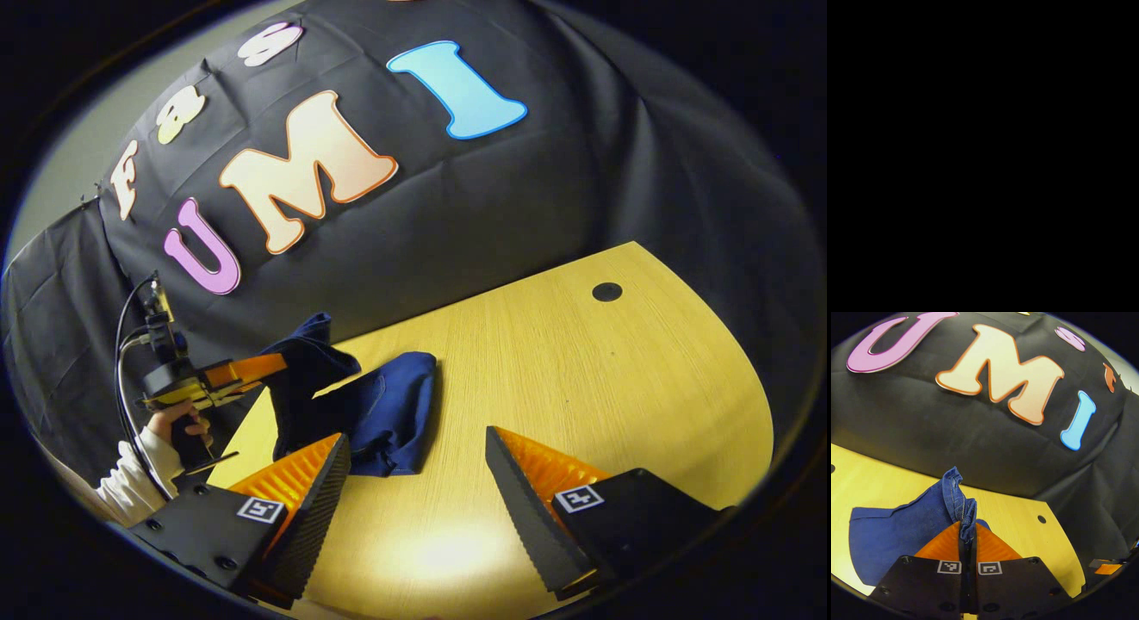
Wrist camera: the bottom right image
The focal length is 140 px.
Along the depth axis, pixel x=1029, y=532 lies beyond pixel x=969, y=402 by 85 millimetres.
The real-world distance between the jeans at x=898, y=534 and pixel x=1029, y=532 is approximately 404 millimetres.
Seen from the camera, of the jeans at x=898, y=534 and pixel x=874, y=391 the further one is pixel x=874, y=391.
Judging by eye, pixel x=895, y=412 is 293 millimetres from the camera.
Along the camera's viewing axis, pixel x=967, y=527 is 124 millimetres out.
